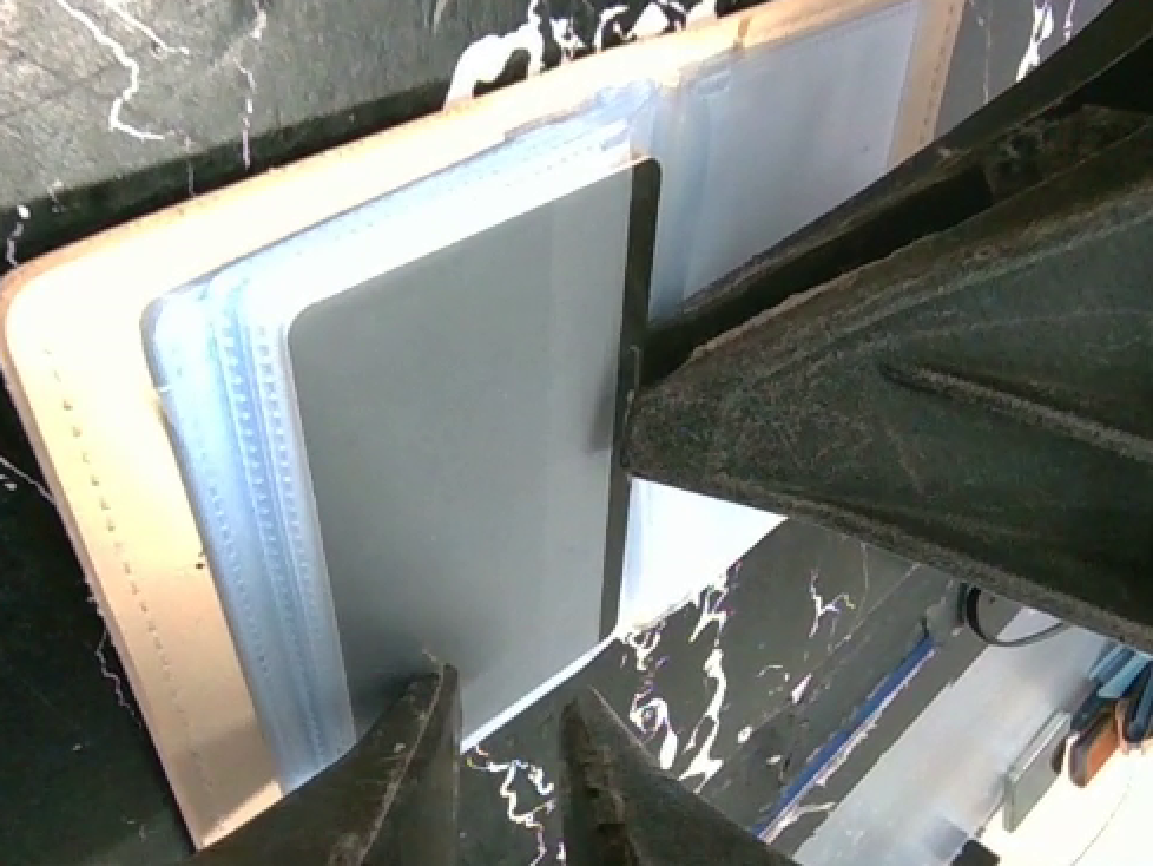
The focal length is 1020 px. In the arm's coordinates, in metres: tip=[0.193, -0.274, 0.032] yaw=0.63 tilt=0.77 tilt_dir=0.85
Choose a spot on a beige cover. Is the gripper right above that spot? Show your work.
Beige cover: at (67, 305)
Where the gripper would land: (455, 653)
Offset right in the picture ≈ -0.040 m
Offset up in the picture ≈ 0.070 m
Picture right, in the arm's axes = (cos(yaw), sin(yaw)) = (cos(0.63), sin(0.63)) = (0.808, 0.589)
Picture up, in the arm's axes = (-sin(yaw), cos(yaw)) = (-0.589, 0.808)
Move = offset right × picture right + offset up × picture up = -0.040 × (0.808, 0.589) + 0.070 × (-0.589, 0.808) = (-0.074, 0.033) m
Target = tip + move = (0.193, -0.274) + (-0.074, 0.033) = (0.119, -0.241) m
Distance to move = √((-0.074)² + 0.033²) = 0.081 m
Lined up (within 0.02 m)? 0.081 ≥ 0.02, so no
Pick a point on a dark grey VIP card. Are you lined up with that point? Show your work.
Dark grey VIP card: at (463, 359)
Where the gripper would land: (455, 653)
Offset right in the picture ≈ 0.005 m
Offset up in the picture ≈ 0.049 m
Picture right, in the arm's axes = (cos(yaw), sin(yaw)) = (cos(0.63), sin(0.63)) = (0.808, 0.589)
Picture up, in the arm's axes = (-sin(yaw), cos(yaw)) = (-0.589, 0.808)
Move = offset right × picture right + offset up × picture up = 0.005 × (0.808, 0.589) + 0.049 × (-0.589, 0.808) = (-0.025, 0.043) m
Target = tip + move = (0.193, -0.274) + (-0.025, 0.043) = (0.168, -0.231) m
Distance to move = √((-0.025)² + 0.043²) = 0.050 m
Lined up (within 0.02 m)? 0.050 ≥ 0.02, so no
